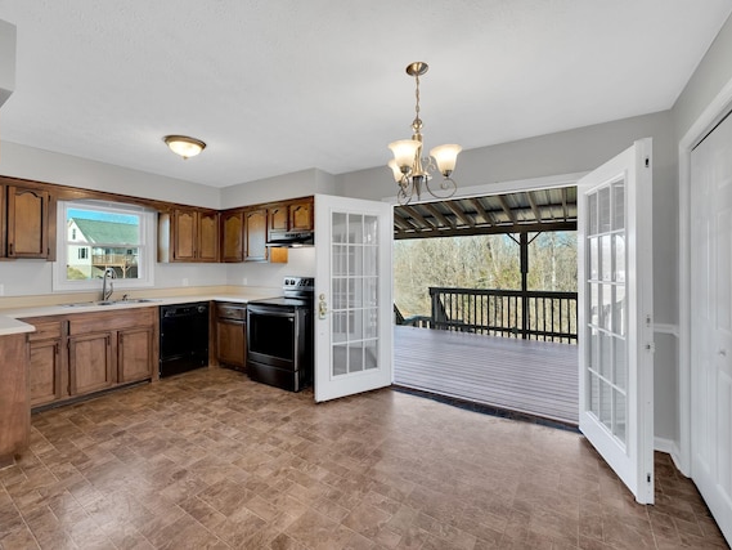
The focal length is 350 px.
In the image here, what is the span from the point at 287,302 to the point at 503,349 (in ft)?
12.0

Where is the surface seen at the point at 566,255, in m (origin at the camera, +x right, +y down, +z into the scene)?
(4.58, -0.44, 8.23)

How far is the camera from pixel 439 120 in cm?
293

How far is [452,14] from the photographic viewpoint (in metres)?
1.71

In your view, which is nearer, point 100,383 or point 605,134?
point 605,134

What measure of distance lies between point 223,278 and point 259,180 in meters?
1.73

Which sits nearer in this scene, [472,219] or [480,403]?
[480,403]

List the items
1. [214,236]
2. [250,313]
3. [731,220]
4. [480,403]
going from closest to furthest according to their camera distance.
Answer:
[731,220]
[480,403]
[250,313]
[214,236]

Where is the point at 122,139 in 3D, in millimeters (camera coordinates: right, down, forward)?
(-2360, -1306, 3255)

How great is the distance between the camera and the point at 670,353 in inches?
106

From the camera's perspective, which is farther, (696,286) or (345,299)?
(345,299)

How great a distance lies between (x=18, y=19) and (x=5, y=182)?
7.61 ft

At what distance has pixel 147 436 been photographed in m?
2.76

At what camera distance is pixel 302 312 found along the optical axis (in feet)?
12.9

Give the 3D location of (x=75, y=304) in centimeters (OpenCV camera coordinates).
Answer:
(-330, 34, 378)

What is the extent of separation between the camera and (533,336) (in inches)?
267

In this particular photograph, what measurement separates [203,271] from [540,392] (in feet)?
15.7

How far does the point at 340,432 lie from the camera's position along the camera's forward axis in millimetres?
2914

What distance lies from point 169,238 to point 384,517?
4.22m

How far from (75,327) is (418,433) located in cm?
349

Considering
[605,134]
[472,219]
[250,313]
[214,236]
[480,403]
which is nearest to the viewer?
[605,134]

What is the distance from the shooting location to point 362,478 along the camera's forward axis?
7.46 ft

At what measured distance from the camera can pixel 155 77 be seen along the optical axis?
7.25ft
